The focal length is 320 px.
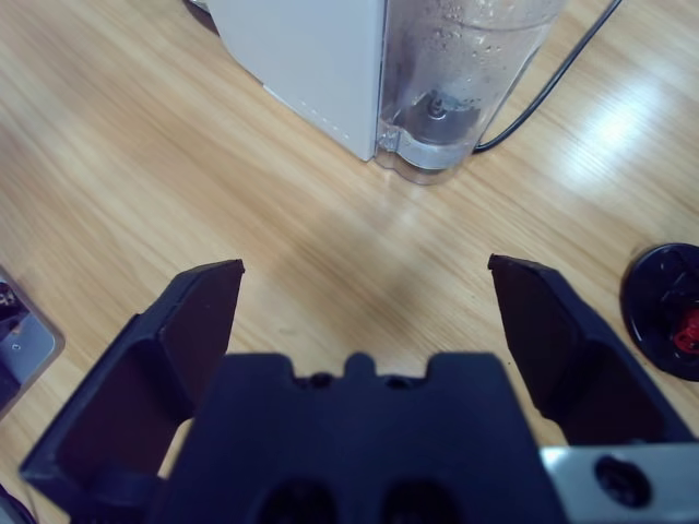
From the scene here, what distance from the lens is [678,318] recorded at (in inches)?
9.18

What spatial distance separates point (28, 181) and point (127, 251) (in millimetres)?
121

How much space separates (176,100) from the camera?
11.58 inches

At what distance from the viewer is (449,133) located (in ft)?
0.707

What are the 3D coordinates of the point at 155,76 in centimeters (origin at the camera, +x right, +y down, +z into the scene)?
(-19.0, -18.8, 30.0)

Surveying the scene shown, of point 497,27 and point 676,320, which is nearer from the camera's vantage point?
point 497,27

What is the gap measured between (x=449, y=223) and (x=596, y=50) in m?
0.240

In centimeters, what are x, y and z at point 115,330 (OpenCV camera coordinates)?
(-18.9, 4.1, 25.0)

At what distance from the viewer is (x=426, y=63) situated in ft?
0.550

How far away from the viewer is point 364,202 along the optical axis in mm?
274

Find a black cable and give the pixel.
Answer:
(557, 76)

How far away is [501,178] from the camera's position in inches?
11.02

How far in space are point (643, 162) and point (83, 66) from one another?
1.743ft

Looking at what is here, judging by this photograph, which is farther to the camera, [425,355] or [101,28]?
[101,28]

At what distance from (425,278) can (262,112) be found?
0.681 ft

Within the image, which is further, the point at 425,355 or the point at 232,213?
the point at 232,213

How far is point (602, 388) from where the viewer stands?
72 millimetres

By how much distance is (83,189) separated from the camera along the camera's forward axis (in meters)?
0.275
